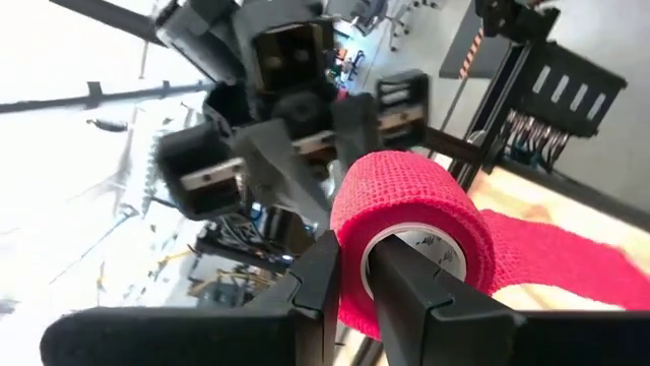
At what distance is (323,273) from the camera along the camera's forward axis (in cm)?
7.0

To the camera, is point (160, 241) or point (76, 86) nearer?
point (76, 86)

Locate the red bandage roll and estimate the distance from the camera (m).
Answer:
[412, 239], 0.095 m

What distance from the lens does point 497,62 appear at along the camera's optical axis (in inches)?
86.61

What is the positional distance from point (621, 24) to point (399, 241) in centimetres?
200.5

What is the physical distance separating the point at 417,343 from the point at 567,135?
747 millimetres

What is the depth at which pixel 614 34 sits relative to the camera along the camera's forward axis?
4.795 ft

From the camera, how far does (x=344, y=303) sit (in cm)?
9.9

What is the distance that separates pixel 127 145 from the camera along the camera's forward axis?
4005mm

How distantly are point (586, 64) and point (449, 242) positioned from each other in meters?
0.692

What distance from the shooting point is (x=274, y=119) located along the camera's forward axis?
0.218 meters

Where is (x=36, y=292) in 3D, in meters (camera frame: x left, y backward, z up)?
(2.709, -3.022, -0.984)

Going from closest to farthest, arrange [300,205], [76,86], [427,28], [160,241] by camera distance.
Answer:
[300,205] → [76,86] → [427,28] → [160,241]

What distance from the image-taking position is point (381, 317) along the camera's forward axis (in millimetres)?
92

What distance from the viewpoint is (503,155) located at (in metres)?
0.601

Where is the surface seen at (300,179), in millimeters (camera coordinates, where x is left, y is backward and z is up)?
(16, -193, 4)

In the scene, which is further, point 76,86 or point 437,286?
point 76,86

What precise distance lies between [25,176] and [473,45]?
12.378ft
